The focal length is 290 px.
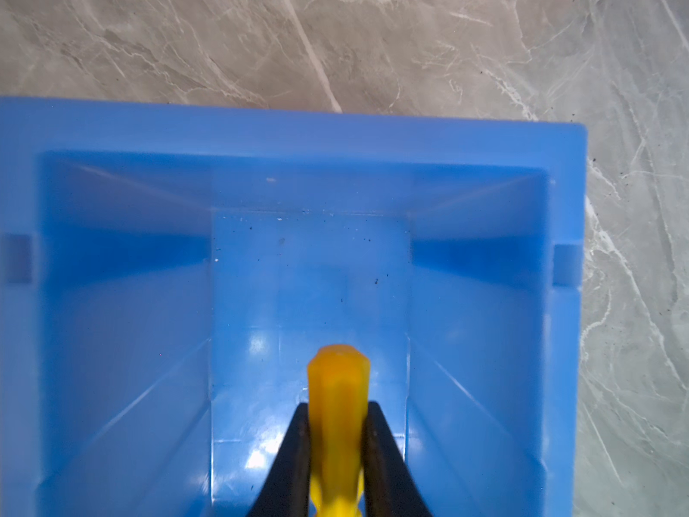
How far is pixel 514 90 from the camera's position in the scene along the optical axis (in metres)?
0.198

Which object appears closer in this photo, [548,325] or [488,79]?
[548,325]

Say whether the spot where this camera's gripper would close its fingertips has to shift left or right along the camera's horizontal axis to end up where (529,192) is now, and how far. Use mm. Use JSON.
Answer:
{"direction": "right", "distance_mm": 59}

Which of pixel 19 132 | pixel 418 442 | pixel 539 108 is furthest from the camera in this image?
pixel 539 108

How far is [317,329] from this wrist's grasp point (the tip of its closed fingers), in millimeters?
96

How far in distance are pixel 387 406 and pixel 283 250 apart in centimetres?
11.9

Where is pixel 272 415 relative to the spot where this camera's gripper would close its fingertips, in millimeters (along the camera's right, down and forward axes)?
(-45, 47, 96)

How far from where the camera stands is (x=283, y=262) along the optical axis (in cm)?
18.4

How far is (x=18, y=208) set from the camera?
2.74 inches

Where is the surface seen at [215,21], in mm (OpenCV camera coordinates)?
(-79, -136, 175)

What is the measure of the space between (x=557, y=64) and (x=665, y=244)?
146 millimetres

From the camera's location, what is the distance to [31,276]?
7.1 centimetres

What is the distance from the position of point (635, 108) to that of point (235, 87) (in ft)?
0.908

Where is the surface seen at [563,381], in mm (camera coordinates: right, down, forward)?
(65, 34, 88)

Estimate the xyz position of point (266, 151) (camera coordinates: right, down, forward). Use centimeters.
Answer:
(-2.0, -2.6, 7.4)

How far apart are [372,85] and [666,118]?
0.216 metres

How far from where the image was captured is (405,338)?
19.3cm

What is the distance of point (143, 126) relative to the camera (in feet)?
0.232

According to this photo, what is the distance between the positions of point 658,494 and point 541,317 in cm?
26.8

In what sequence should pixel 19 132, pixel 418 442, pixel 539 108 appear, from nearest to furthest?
pixel 19 132 → pixel 418 442 → pixel 539 108

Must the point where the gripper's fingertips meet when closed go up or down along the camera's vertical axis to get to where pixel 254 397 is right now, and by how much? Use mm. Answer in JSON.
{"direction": "down", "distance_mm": 35}

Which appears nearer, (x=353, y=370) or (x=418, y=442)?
(x=353, y=370)

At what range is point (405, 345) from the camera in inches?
7.62

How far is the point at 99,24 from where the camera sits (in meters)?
0.169

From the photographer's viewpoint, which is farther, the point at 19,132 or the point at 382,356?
the point at 382,356

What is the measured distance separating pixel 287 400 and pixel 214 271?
0.092 m

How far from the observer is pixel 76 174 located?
7.9 centimetres
